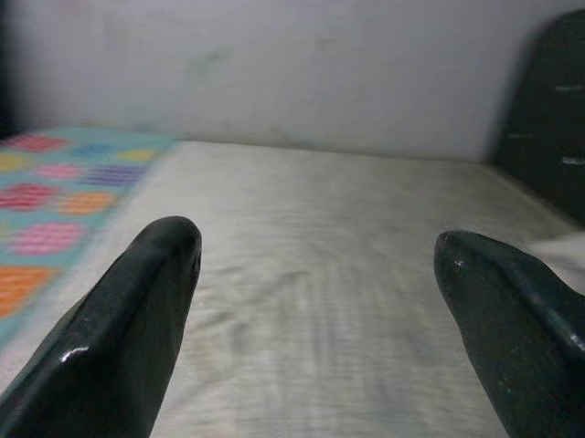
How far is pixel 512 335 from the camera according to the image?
2.69 inches

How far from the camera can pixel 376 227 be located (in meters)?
0.923

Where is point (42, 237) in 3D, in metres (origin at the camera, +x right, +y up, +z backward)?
(-0.526, -0.038, -0.760)

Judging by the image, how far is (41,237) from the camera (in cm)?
76.0

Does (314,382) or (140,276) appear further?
(314,382)

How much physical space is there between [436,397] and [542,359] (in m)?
0.526

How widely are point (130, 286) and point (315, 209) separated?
3.020 ft

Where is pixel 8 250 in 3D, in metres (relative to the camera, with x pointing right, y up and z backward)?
(-0.560, -0.061, -0.715)

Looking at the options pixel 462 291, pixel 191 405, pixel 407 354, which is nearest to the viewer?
pixel 462 291

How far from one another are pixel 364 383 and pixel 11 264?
2.160ft

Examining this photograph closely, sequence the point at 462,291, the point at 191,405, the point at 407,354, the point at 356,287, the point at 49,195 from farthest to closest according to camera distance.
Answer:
the point at 49,195 > the point at 356,287 > the point at 407,354 > the point at 191,405 > the point at 462,291

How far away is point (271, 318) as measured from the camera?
616 millimetres

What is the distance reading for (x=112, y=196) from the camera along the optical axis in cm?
93.7

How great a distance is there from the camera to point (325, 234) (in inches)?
34.39

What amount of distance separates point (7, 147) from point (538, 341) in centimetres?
142.2

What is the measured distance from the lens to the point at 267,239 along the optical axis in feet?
2.724

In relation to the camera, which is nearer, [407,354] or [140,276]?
[140,276]

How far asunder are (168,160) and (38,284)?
0.635 meters

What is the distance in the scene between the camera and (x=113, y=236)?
2.588 feet

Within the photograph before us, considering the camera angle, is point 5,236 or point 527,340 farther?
point 5,236

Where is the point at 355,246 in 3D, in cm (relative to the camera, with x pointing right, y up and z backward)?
(13.2, -6.3, -83.8)

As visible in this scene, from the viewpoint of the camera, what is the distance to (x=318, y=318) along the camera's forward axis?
0.626m

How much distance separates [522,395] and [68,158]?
4.226ft
